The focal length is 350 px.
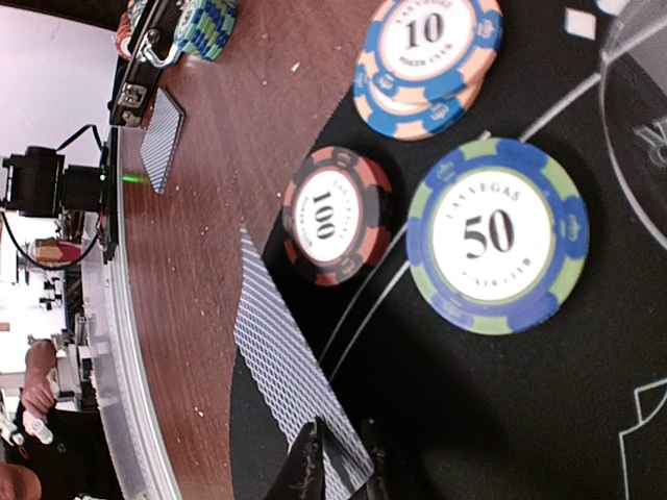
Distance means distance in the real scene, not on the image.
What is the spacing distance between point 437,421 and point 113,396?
0.55 m

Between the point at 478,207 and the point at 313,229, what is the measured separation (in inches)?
1.98

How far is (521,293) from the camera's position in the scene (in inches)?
2.41

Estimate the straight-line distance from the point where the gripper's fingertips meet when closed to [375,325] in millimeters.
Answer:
35

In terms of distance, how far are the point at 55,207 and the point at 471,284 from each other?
0.47m

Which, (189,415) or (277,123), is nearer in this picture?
(277,123)

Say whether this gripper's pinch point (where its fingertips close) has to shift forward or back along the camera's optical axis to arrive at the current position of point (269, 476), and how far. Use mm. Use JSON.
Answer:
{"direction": "forward", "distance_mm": 39}

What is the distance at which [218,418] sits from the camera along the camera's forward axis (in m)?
0.17

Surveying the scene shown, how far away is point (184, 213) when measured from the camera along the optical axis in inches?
7.90

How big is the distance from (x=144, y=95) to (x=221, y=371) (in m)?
0.27

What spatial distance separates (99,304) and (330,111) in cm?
55.9

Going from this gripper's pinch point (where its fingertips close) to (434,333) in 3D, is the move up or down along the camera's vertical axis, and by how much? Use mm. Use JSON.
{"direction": "up", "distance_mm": 34}

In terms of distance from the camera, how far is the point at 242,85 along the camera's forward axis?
15.7 cm

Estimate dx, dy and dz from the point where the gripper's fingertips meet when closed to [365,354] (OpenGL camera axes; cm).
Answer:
(0.6, 2.4, -0.4)

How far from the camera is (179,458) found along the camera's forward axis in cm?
22.6

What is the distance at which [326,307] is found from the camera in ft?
0.35

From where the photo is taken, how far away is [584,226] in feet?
0.17

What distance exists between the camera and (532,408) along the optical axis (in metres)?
0.06

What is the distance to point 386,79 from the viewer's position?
3.33 inches

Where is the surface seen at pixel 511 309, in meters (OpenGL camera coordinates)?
(0.033, -0.012, -0.062)

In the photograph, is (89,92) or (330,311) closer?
(330,311)

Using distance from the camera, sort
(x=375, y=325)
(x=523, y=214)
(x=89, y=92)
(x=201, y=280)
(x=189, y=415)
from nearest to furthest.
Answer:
(x=523, y=214), (x=375, y=325), (x=201, y=280), (x=189, y=415), (x=89, y=92)

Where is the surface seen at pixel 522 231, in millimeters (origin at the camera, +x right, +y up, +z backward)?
(35, 3, -61)

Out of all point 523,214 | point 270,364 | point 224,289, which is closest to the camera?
point 523,214

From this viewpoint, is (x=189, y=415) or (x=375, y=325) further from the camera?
(x=189, y=415)

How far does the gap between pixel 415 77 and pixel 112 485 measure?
1254 millimetres

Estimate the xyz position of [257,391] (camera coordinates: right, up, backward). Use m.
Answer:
(-0.033, -0.059, -0.134)
